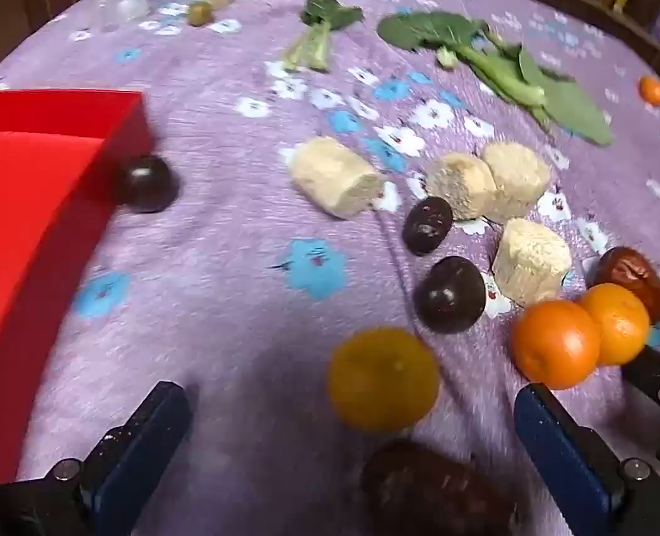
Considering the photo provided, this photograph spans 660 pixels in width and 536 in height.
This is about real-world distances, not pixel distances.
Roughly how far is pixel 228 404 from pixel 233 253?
6.0cm

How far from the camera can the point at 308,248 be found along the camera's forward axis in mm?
155

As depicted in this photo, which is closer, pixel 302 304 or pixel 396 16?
pixel 302 304

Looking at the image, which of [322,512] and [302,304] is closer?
[322,512]

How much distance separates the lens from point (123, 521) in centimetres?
6.4

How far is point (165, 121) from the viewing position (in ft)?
0.63

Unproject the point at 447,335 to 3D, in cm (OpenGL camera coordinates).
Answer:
(4.4, -2.5, -13.9)

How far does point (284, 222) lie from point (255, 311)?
4.2cm

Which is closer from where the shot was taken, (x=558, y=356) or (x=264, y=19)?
(x=558, y=356)

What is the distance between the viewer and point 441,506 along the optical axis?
0.278ft

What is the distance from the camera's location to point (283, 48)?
0.25 meters

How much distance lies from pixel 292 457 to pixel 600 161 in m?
0.27

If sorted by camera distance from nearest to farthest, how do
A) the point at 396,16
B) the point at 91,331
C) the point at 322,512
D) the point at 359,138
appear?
the point at 322,512, the point at 91,331, the point at 359,138, the point at 396,16

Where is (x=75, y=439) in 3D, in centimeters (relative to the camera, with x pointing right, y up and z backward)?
(-8.8, -5.8, -10.2)

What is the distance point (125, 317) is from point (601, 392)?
0.637ft

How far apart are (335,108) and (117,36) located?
22.6 cm

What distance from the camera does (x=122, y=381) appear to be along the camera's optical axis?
117 millimetres

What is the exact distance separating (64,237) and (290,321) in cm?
9.2

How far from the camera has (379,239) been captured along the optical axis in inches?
6.32

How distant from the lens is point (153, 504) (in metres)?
0.10

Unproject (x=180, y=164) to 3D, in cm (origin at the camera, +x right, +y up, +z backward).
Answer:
(-7.3, 5.0, -17.4)

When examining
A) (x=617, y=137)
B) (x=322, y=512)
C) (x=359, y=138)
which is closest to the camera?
(x=322, y=512)

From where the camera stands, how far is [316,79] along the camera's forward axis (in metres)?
0.22
